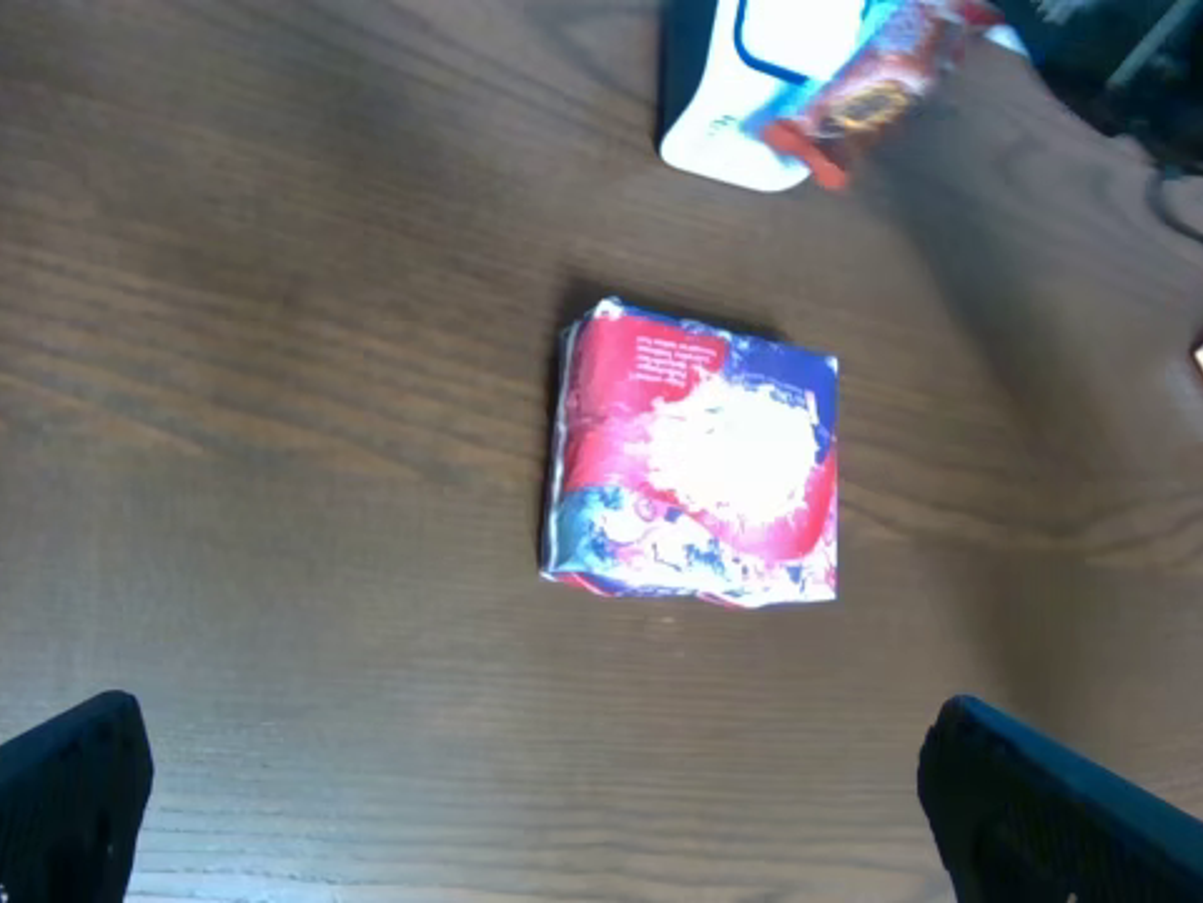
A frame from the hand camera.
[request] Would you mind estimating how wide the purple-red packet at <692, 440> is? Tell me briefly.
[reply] 128 mm, roughly.
